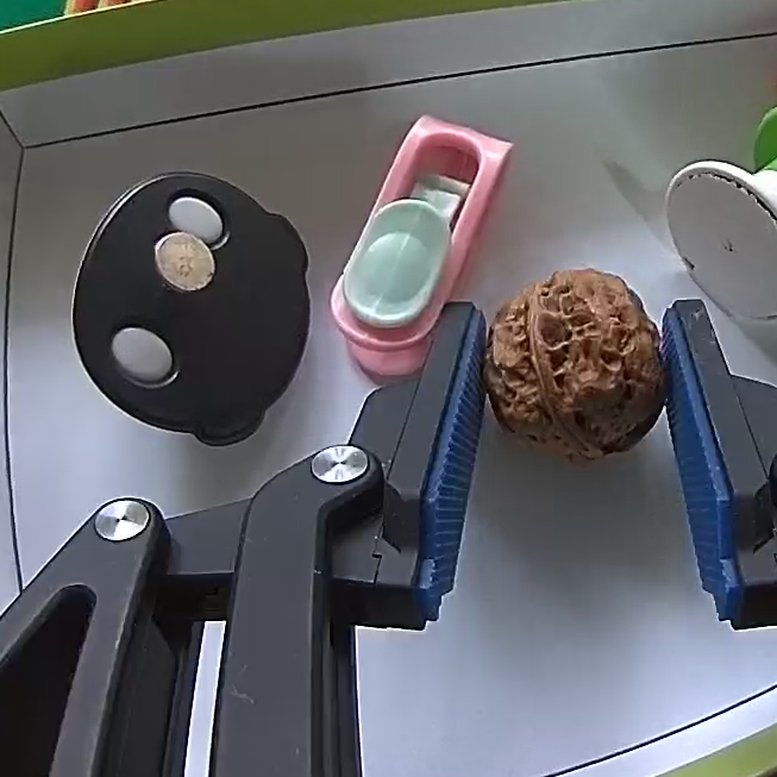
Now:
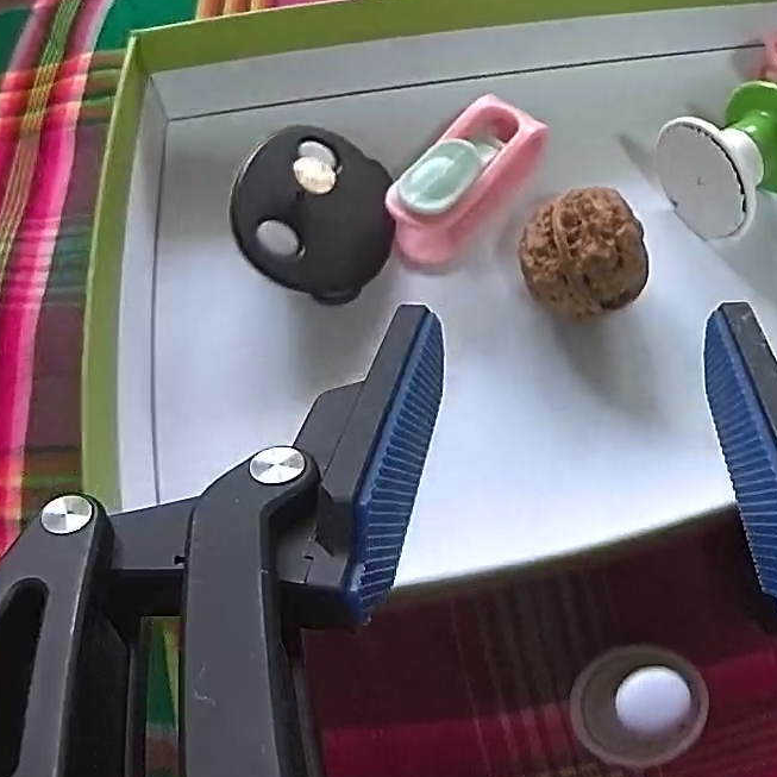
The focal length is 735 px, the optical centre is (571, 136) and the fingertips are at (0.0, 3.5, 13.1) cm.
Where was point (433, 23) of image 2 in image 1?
[366, 12]
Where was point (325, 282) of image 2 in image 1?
[213, 409]
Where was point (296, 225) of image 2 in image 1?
[167, 332]
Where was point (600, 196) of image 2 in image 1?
[597, 291]
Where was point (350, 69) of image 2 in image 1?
[258, 74]
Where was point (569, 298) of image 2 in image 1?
[555, 439]
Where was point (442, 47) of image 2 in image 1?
[377, 42]
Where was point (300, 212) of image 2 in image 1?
[172, 310]
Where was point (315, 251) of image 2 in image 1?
[195, 370]
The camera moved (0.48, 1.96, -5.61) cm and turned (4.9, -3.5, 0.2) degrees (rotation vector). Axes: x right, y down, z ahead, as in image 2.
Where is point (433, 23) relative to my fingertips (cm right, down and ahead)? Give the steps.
In image 1: (366, 12)
Lens distortion: small
Corrected for the turn = (366, 12) rotated by (-4.9, 3.5, -0.2) degrees = (415, 78)
Shift in y = 78 - 23 = 55 px
Pixels from centre = 78 - 136 = -58 px
Depth = (focal length * move down - pixels from centre * move ahead) / shift = (735 * 1.96 - (-58) * (-5.61)) / 55 = (1440.6 - 325.38) / 55 = 1115.22 / 55 = 20.3 cm
Right of the camera = (x - centre x) * depth / focal length = (433 - 571) * 20.3 / 735 = -3.8 cm
Down from the camera = (y - centre y) * depth / focal length = (23 - 136) * 20.3 / 735 = -3.1 cm
Offset = (right, down, depth) - fingertips = (-3.8, -3.1, 20.3) - (0.0, 3.5, 13.1) = (-3.8, -6.6, 7.2) cm
Between the fingers? no
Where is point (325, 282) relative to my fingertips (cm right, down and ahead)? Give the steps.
In image 1: (213, 409)
Lens distortion: too large to triangulate
Depth ≈ 15.4 cm
Right of the camera ≈ -5.4 cm
Down from the camera ≈ 3.2 cm
Offset = (right, down, depth) - fingertips = (-5.4, 3.2, 15.4) - (0.0, 3.5, 13.1) = (-5.4, -0.3, 2.3) cm
Between the fingers? no
